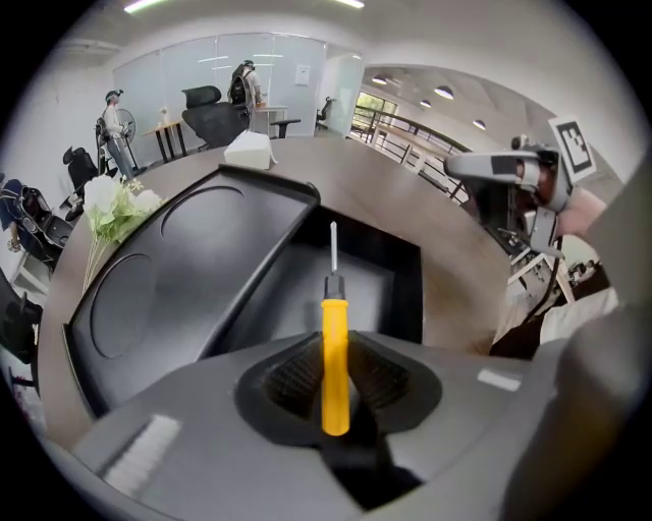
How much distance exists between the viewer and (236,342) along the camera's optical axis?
11.2 cm

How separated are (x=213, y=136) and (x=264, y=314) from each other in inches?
46.99

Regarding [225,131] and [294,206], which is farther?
[225,131]

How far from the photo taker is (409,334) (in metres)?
0.113

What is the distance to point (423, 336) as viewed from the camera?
9.8 cm

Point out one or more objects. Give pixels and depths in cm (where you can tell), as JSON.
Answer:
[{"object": "yellow-handled screwdriver", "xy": [333, 350], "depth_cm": 10.1}, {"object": "metal shaft", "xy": [333, 246]}]

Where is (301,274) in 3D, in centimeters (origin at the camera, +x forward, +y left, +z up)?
(16.4, 3.1, -1.7)

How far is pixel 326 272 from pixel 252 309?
0.086 m

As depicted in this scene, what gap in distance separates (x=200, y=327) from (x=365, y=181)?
1.297 feet

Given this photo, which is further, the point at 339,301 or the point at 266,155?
the point at 266,155

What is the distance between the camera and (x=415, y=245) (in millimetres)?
150

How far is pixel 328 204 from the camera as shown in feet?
0.860

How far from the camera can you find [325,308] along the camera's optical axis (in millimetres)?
110

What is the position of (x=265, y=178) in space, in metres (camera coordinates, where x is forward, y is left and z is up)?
(0.145, 0.068, 0.085)

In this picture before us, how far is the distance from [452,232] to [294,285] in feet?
1.186

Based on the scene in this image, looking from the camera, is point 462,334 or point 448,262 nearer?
point 462,334

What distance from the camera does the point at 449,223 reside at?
319 millimetres

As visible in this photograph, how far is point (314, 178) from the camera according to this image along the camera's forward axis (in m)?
0.313
